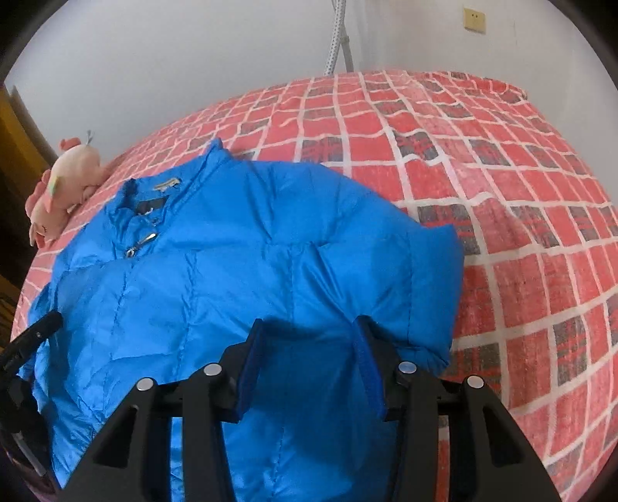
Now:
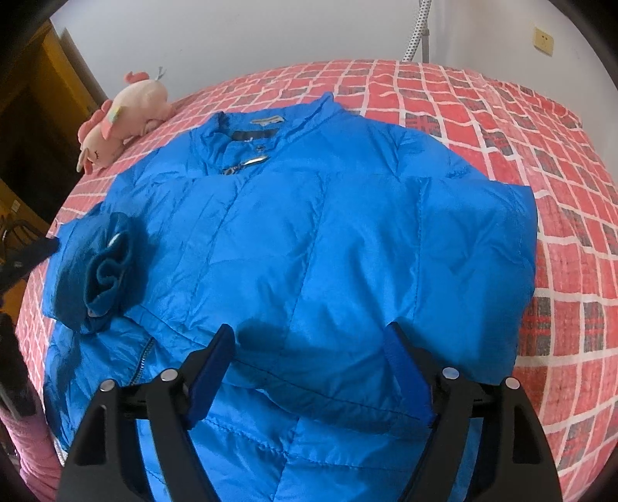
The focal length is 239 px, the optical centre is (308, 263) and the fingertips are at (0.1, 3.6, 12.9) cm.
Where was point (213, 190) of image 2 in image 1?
[109, 279]
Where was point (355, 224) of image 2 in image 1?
[221, 317]
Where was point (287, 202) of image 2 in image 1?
[163, 291]
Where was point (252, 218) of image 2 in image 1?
[138, 311]
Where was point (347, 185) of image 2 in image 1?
[215, 263]
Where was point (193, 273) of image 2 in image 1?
[102, 368]
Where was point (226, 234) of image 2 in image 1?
[120, 329]
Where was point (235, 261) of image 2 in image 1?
[129, 358]
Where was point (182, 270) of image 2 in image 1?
[95, 365]
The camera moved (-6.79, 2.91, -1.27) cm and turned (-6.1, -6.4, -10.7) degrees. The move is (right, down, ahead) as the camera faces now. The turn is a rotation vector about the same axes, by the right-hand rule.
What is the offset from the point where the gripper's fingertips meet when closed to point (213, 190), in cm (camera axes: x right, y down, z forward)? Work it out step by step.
In image 1: (109, 279)
Lens distortion: too large to triangulate
Depth by eye ≈ 18.5 cm
Right of the camera ≈ -8.2 cm
Down from the camera ≈ -6.3 cm
From the fingertips = (right, down, depth) - fingertips = (-8.2, -6.3, 18.5) - (0.1, 3.6, 12.9) = (-8.3, -9.9, 5.6) cm
Between the fingers? no
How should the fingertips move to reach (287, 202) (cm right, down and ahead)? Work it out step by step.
In image 1: (163, 291)
Lens distortion: too large to triangulate
Depth by eye ≈ 16.3 cm
Right of the camera ≈ -1.5 cm
Down from the camera ≈ -4.3 cm
From the fingertips = (right, down, depth) - fingertips = (-1.5, -4.3, 16.3) - (0.1, 3.6, 12.9) = (-1.6, -7.9, 3.4) cm
Between the fingers? no
